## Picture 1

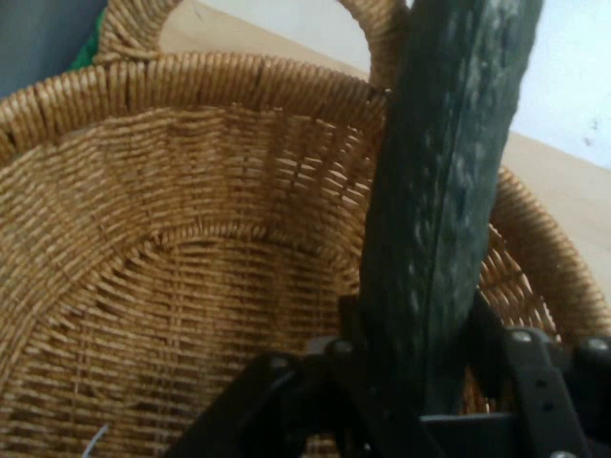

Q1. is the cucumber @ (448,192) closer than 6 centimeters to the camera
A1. Nope.

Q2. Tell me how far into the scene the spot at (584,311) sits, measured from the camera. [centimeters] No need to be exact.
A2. Approximately 21 centimeters.

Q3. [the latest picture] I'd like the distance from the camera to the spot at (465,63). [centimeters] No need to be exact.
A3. Approximately 14 centimeters.

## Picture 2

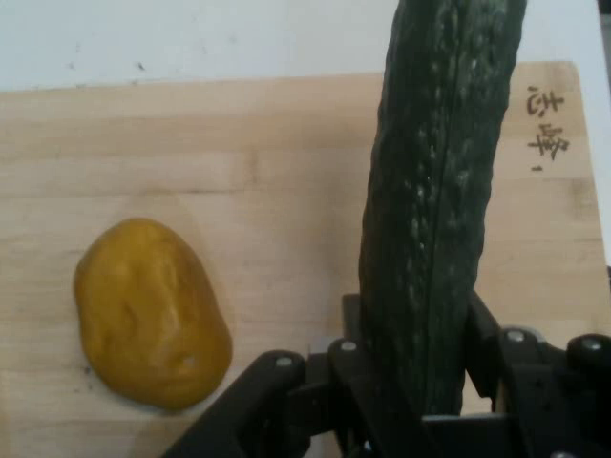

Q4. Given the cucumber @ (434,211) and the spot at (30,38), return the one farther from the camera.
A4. The spot at (30,38).

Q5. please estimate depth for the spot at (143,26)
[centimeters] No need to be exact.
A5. Approximately 36 centimeters.

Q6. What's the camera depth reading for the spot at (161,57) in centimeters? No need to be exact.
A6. Approximately 35 centimeters.

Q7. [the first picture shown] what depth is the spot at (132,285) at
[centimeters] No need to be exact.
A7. Approximately 25 centimeters.

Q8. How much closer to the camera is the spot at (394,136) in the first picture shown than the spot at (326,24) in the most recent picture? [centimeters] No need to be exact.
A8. 20 centimeters.

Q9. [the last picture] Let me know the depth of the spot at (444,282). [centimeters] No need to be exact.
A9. Approximately 15 centimeters.

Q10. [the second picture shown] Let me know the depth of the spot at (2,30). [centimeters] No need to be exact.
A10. Approximately 37 centimeters.

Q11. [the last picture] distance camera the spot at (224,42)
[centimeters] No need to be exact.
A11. Approximately 35 centimeters.

